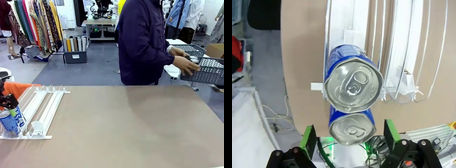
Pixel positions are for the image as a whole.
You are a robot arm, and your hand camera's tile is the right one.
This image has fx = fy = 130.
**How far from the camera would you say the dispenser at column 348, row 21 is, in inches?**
Approximately 7.9 inches.

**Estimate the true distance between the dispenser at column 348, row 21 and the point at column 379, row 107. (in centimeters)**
I get 20.6 centimeters.

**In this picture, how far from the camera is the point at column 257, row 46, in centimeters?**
The depth is 101.3 centimeters.

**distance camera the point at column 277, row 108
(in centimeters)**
About 135.5 centimeters.

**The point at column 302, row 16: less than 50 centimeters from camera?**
Yep.

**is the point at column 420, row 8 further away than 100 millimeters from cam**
Yep.

